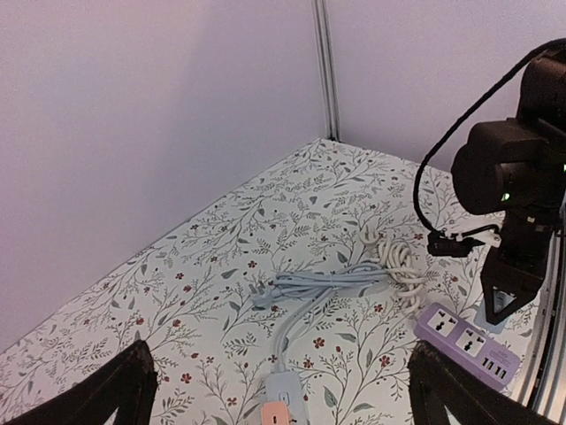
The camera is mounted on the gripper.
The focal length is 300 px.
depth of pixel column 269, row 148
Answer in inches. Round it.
31

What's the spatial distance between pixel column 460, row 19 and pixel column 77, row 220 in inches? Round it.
36

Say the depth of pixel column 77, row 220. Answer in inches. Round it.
19

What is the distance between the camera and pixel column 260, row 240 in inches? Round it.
23

